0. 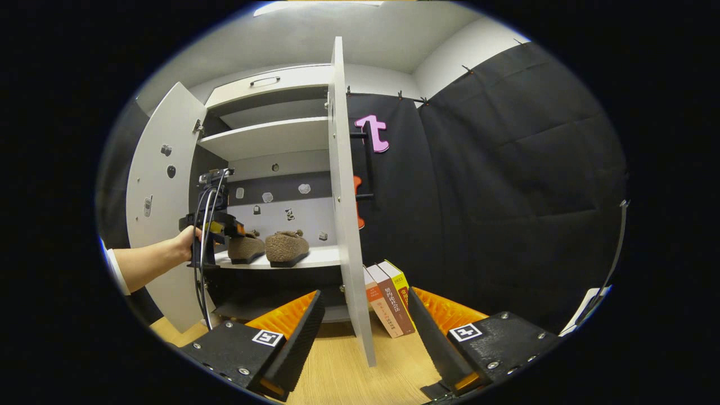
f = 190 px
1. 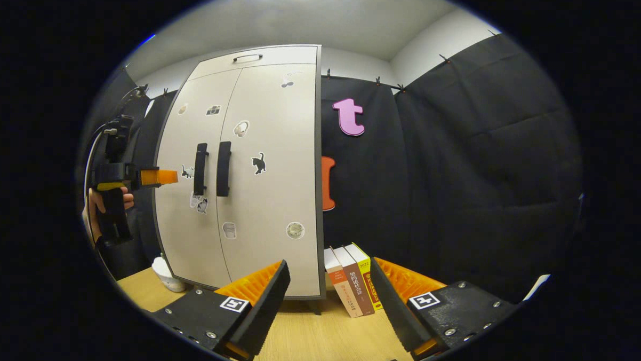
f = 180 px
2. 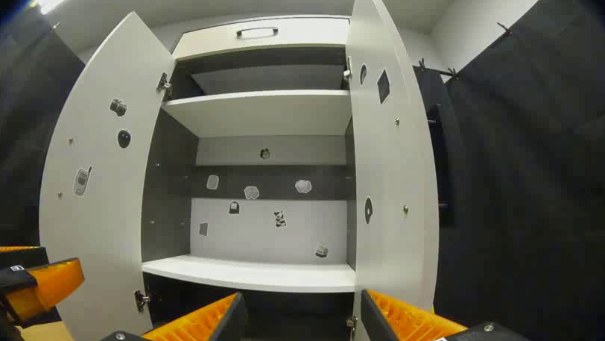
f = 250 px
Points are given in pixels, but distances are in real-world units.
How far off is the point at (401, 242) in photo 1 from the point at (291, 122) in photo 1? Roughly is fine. 90 centimetres
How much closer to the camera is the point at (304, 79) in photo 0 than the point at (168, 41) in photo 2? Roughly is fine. 101 centimetres
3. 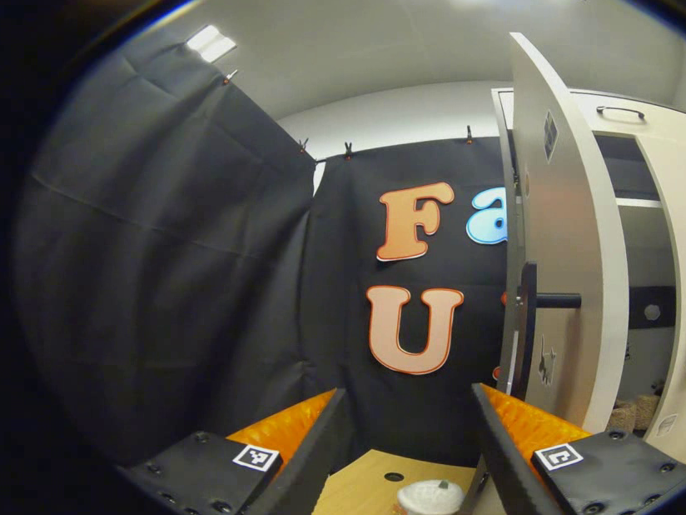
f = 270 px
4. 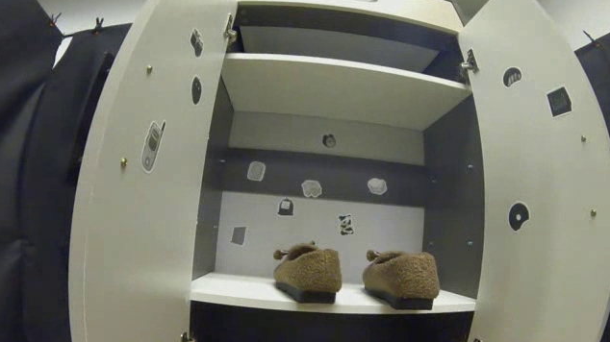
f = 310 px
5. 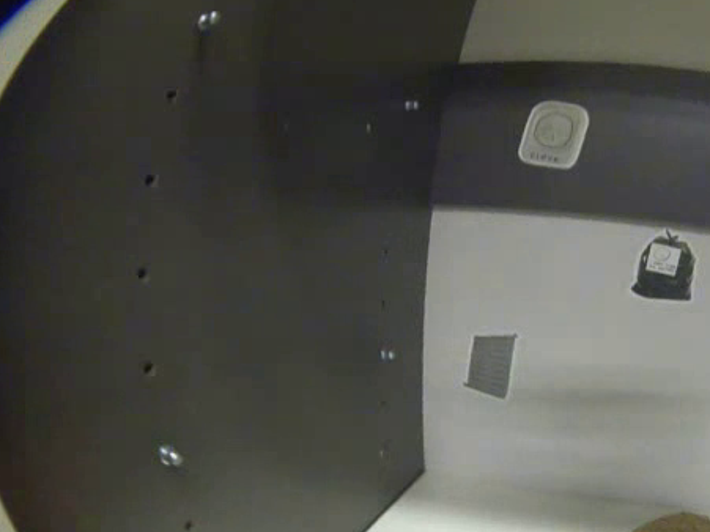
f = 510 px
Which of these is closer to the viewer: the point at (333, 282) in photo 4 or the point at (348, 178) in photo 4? the point at (333, 282) in photo 4
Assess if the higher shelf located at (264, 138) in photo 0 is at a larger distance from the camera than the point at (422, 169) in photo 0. no
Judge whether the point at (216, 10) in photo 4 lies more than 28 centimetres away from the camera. yes
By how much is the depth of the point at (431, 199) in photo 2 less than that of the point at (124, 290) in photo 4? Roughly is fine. 4 centimetres
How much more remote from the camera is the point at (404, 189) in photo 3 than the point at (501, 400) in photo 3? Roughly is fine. 91 centimetres
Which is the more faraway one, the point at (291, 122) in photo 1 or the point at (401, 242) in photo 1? the point at (401, 242) in photo 1
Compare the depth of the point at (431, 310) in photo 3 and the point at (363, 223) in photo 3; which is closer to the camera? the point at (431, 310) in photo 3
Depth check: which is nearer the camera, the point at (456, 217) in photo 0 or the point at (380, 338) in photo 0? the point at (380, 338) in photo 0
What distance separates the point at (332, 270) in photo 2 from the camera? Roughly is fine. 57 centimetres
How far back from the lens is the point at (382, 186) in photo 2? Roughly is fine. 29 centimetres
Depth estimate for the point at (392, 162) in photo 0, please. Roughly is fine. 89 centimetres
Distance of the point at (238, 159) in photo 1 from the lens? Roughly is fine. 38 centimetres
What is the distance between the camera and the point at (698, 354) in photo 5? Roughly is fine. 25 centimetres
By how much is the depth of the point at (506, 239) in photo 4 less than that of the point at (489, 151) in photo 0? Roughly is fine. 23 centimetres
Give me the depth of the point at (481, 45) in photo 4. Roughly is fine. 47 centimetres
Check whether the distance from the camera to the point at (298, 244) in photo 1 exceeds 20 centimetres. yes
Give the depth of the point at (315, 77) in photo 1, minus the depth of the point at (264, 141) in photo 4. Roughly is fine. -34 centimetres
